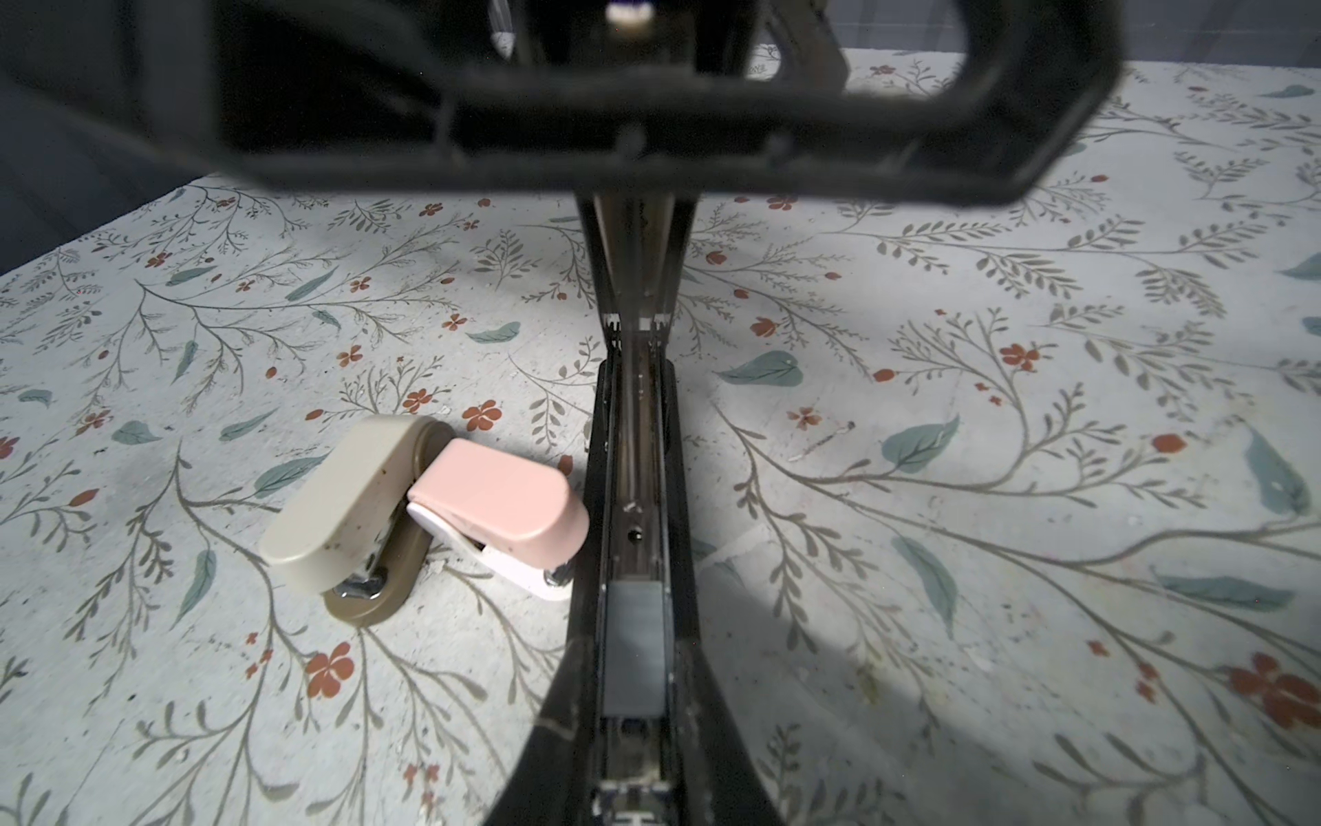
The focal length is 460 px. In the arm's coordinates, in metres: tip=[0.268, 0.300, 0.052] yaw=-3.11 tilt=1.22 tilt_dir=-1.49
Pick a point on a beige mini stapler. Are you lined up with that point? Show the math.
Beige mini stapler: at (349, 515)
Spot straight below the gripper: (652, 714)
Gap right in the picture ≈ -0.083 m
Gap up in the picture ≈ 0.043 m
Picture right, in the arm's axes = (cos(yaw), sin(yaw)) = (cos(-3.11), sin(-3.11)) = (-1.000, -0.032)
Picture up, in the arm's axes = (-sin(yaw), cos(yaw)) = (0.032, -1.000)
Move = gap right × picture right + gap up × picture up = -0.083 × (-1.000, -0.032) + 0.043 × (0.032, -1.000) = (0.084, -0.040) m
Target = tip + move = (0.268, 0.300) + (0.084, -0.040) = (0.352, 0.260) m
Length of the move = √(0.084² + (-0.040)²) = 0.093 m
Lined up (within 0.02 m)? 0.093 ≥ 0.02, so no
